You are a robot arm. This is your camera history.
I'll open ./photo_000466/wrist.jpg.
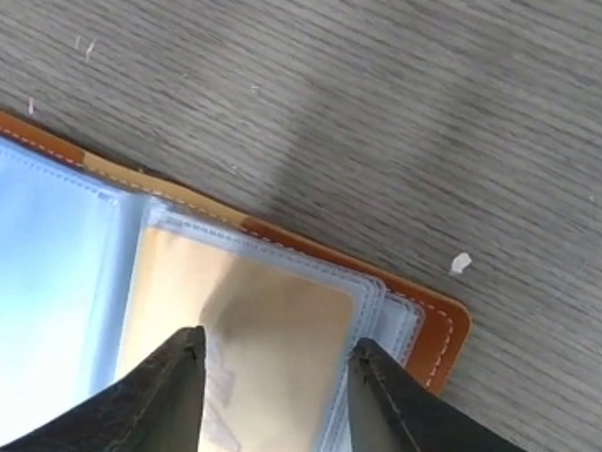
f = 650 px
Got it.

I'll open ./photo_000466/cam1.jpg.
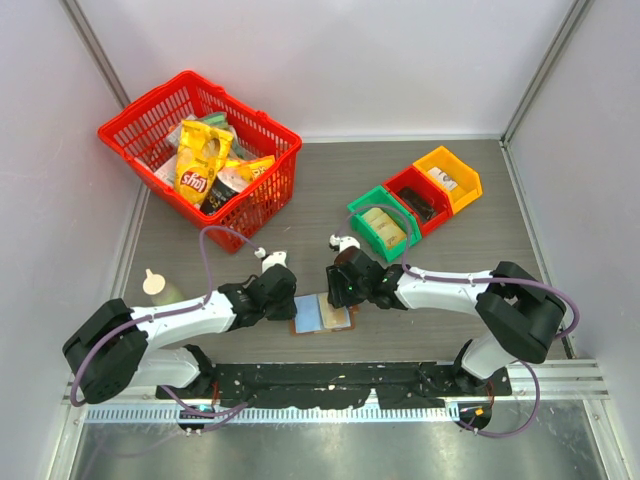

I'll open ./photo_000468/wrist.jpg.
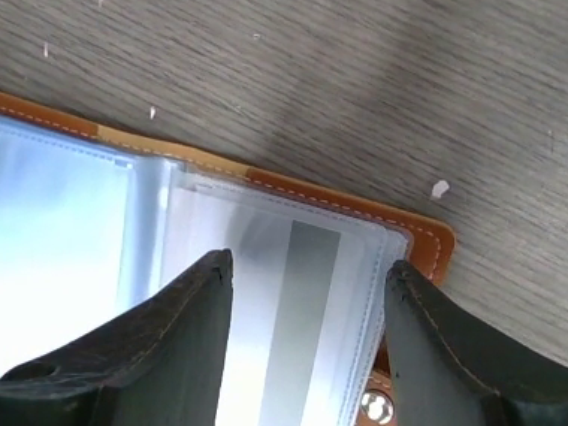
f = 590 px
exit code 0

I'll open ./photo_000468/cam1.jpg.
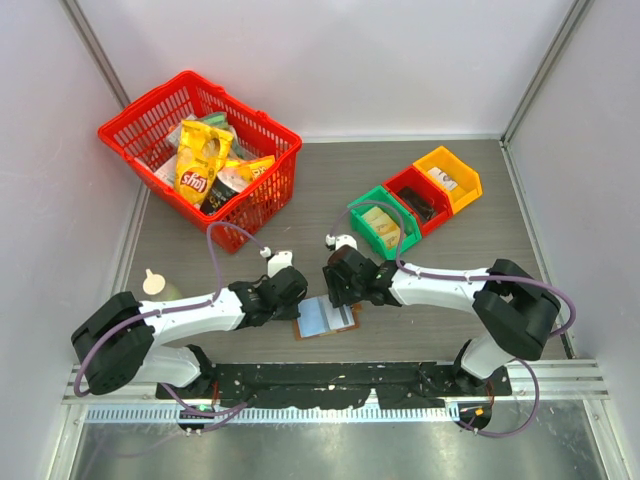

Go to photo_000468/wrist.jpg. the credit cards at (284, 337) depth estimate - 16.8 centimeters.
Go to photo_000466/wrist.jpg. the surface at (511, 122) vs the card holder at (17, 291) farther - The card holder at (17, 291).
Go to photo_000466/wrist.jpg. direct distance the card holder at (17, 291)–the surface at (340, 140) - 9.5 centimeters.
